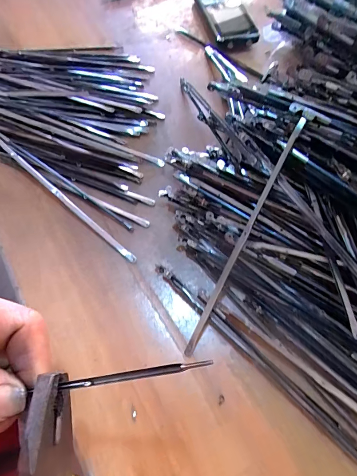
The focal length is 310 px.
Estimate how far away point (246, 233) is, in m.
0.208
